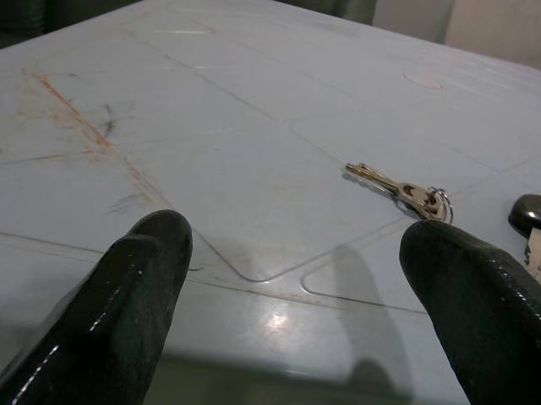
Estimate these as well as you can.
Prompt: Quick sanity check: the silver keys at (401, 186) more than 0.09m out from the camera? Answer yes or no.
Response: Yes.

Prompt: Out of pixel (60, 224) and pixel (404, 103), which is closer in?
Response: Pixel (60, 224).

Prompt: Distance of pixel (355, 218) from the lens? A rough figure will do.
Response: 0.17m.

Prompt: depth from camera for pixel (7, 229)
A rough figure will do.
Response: 0.12m.

